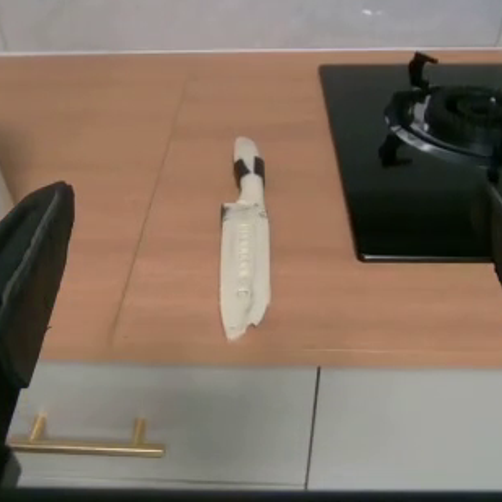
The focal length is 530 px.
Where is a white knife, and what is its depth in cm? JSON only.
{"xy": [244, 215], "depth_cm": 48.8}
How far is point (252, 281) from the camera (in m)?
0.432
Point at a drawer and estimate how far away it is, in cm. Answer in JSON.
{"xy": [233, 398], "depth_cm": 47.2}
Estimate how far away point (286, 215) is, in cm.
50.6
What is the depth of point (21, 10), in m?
0.864
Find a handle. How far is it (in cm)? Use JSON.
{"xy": [150, 447], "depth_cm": 48.6}
